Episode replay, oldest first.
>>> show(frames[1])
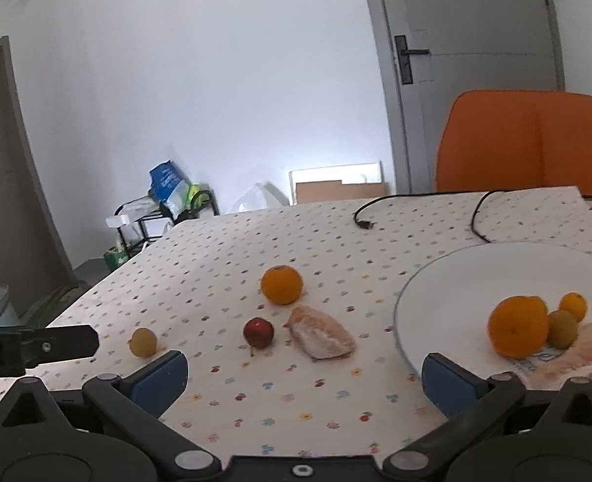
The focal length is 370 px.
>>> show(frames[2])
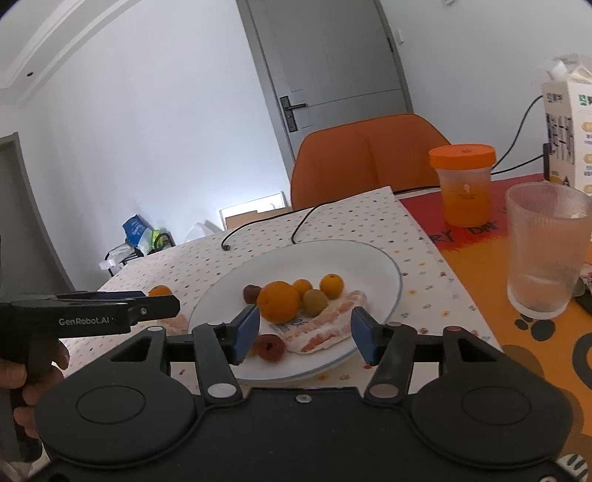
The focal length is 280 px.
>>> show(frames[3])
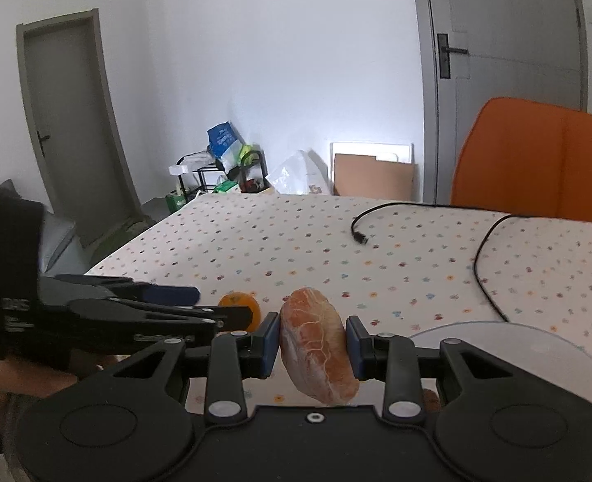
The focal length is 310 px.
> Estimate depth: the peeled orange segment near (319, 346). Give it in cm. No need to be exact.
That's 11 cm.
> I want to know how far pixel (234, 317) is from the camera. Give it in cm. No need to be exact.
About 21 cm from the camera.
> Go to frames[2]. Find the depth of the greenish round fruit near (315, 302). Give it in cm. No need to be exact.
Approximately 25 cm.
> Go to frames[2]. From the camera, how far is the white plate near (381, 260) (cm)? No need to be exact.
Somewhere near 27 cm.
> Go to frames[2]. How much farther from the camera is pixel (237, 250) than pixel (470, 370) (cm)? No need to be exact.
Approximately 44 cm.
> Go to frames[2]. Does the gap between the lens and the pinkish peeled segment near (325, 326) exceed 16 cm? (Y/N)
Y
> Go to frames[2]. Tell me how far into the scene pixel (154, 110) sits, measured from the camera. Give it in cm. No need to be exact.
The camera is 158 cm from pixel (154, 110).
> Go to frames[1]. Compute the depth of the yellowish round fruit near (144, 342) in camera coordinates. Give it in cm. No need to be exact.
Around 30 cm.
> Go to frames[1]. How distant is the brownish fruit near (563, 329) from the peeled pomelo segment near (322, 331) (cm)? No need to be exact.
approx 18 cm
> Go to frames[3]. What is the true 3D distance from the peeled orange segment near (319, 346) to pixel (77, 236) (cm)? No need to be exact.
Close to 166 cm.
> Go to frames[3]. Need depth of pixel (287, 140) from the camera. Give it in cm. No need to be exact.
181 cm.
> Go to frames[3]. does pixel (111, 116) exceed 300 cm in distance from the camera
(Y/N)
N
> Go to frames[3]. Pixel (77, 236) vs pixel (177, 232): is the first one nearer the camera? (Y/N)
N
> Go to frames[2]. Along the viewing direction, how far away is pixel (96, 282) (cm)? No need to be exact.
About 221 cm from the camera.
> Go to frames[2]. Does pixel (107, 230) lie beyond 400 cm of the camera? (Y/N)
N
